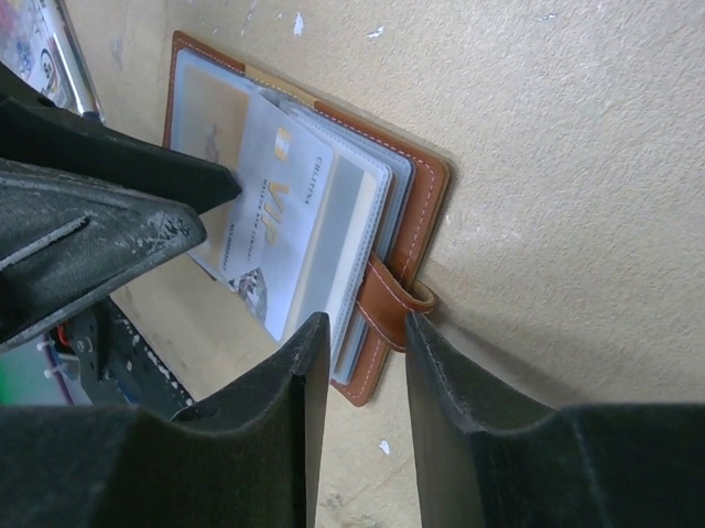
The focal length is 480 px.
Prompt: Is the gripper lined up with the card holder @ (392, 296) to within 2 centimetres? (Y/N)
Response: Y.

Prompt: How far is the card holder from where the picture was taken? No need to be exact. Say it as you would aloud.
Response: Sixteen centimetres.

